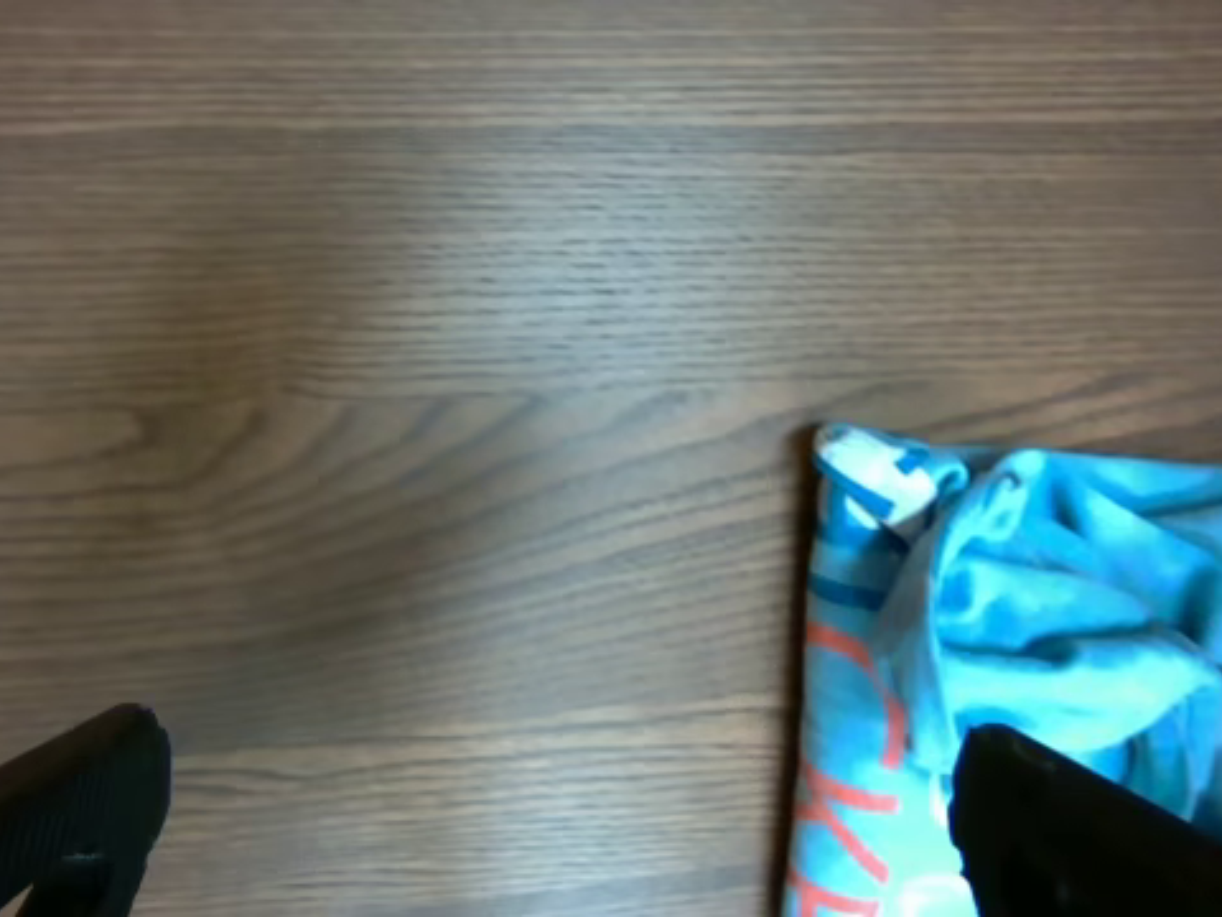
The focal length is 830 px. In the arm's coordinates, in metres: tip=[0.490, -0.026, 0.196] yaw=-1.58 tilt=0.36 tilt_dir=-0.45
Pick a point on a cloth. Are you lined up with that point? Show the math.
Cloth: pixel (1062, 594)
Where the gripper would land: (472, 482)
Gap right in the picture ≈ 0.193 m
Gap up in the picture ≈ -0.032 m
Picture right, in the arm's axes = (cos(yaw), sin(yaw)) = (cos(-1.58), sin(-1.58)) = (-0.009, -1.000)
Picture up, in the arm's axes = (-sin(yaw), cos(yaw)) = (1.000, -0.009)
Move = gap right × picture right + gap up × picture up = 0.193 × (-0.009, -1.000) + (-0.032) × (1.000, -0.009) = (-0.034, -0.193) m
Goal = tip + move = (0.490, -0.026) + (-0.034, -0.193) = (0.456, -0.219) m
Length of the move = √((-0.034)² + (-0.193)²) = 0.196 m
Lined up (within 0.02 m)? 0.196 ≥ 0.02, so no
